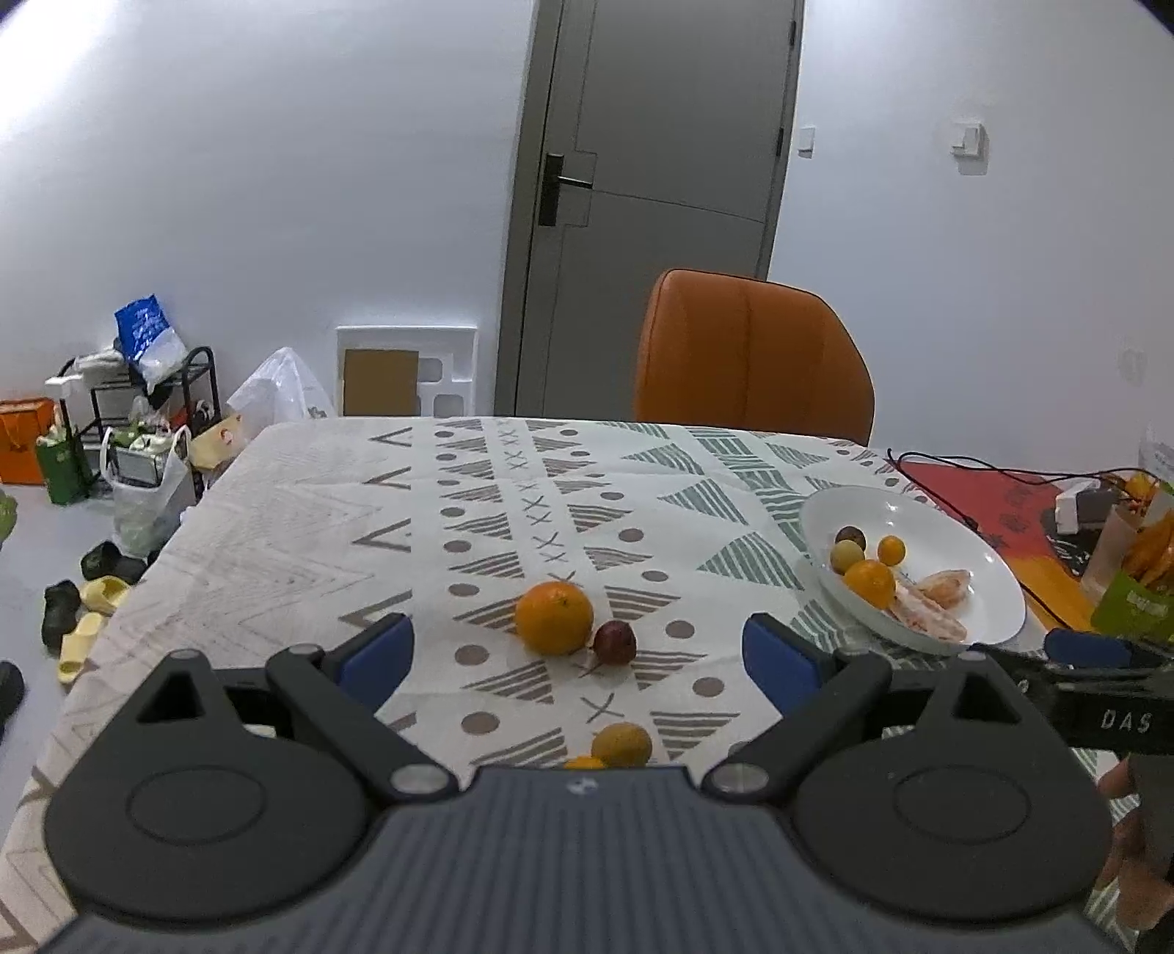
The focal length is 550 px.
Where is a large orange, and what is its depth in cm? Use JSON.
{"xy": [552, 617], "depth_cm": 27.6}
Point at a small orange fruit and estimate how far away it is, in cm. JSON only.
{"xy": [866, 577], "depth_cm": 32.4}
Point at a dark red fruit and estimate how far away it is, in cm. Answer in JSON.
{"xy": [613, 643], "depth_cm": 28.0}
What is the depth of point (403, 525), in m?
0.372
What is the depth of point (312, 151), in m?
1.265
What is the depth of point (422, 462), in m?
0.459
